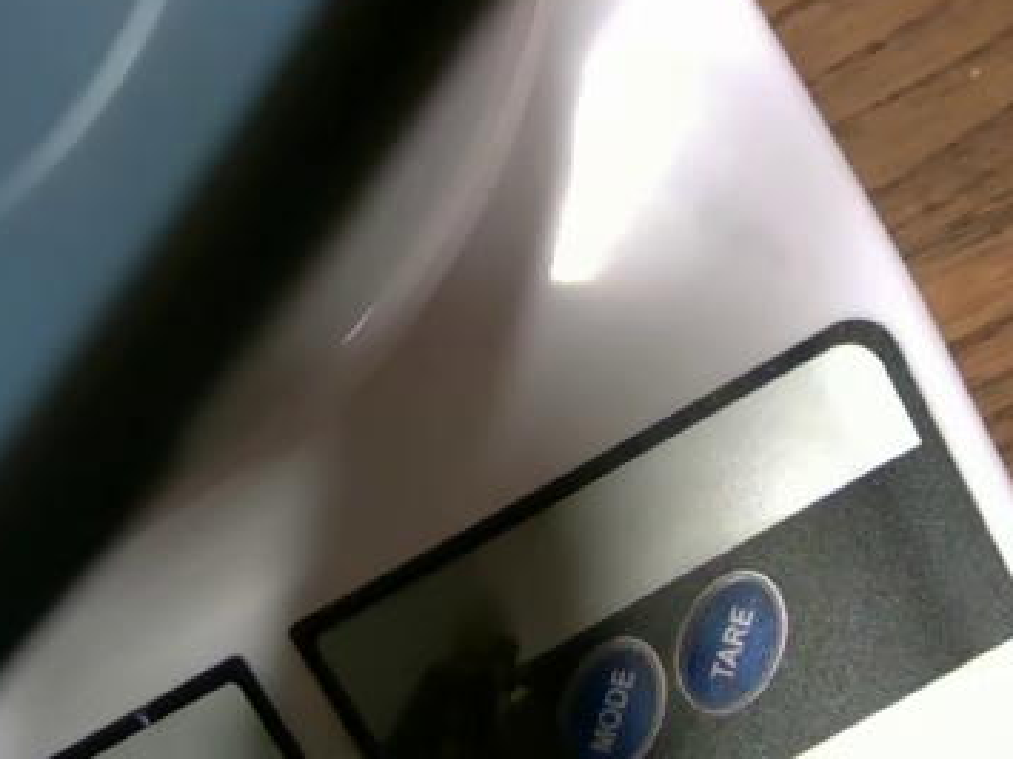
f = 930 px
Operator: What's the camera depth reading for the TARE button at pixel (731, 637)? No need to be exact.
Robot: 10 cm
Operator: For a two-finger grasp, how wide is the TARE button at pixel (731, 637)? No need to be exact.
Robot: 1 cm
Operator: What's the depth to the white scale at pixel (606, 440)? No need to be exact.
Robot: 9 cm
